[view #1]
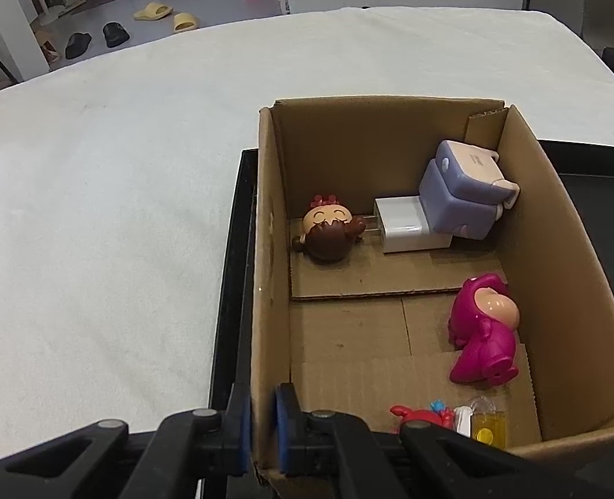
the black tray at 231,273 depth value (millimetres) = 269
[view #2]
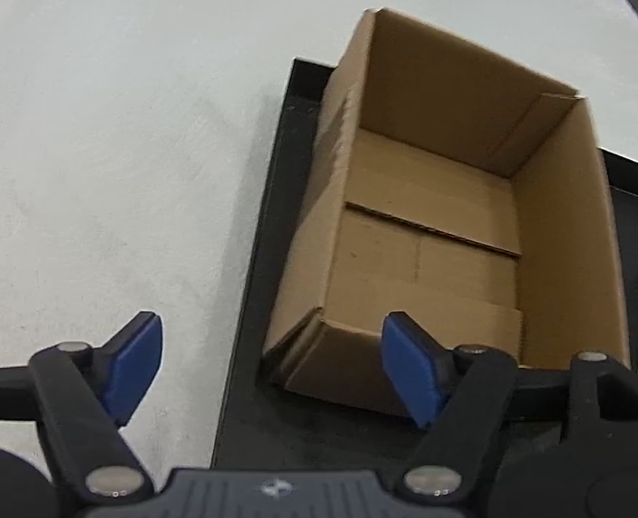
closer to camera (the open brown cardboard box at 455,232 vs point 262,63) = open brown cardboard box at 455,232
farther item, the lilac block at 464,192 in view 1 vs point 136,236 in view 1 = point 136,236 in view 1
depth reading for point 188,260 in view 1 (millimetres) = 305
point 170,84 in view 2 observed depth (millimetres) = 360
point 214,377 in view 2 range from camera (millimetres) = 270
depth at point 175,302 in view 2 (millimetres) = 284
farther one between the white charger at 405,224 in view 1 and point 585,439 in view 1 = white charger at 405,224 in view 1
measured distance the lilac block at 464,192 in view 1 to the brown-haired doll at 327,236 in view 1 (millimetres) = 86
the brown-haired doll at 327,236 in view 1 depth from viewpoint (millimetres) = 262
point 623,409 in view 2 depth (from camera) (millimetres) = 84
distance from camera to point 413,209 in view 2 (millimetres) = 339
